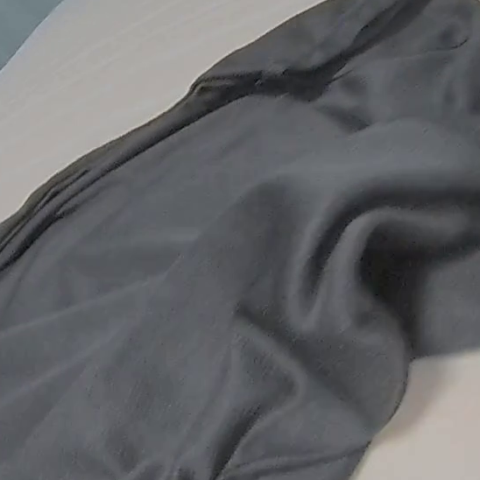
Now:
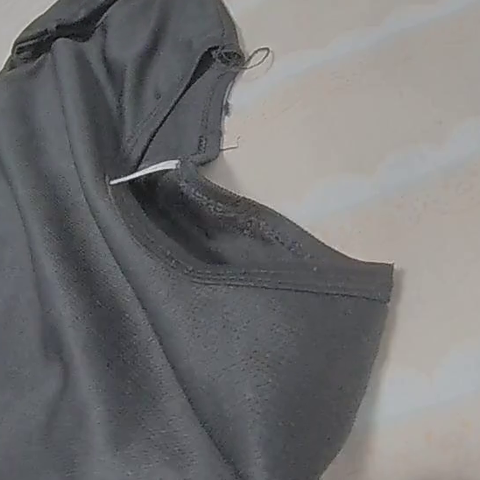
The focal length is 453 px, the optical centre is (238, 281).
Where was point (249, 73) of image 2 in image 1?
out of view
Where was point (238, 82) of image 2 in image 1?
out of view
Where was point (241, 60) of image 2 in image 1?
out of view
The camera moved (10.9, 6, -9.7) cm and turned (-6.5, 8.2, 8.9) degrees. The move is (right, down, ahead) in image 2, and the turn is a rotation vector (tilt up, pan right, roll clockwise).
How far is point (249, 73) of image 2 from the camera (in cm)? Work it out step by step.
In image 1: out of view, so can't triangulate
Estimated depth ≈ 21.3 cm
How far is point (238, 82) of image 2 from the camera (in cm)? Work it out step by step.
In image 1: out of view, so can't triangulate
Estimated depth ≈ 21.4 cm
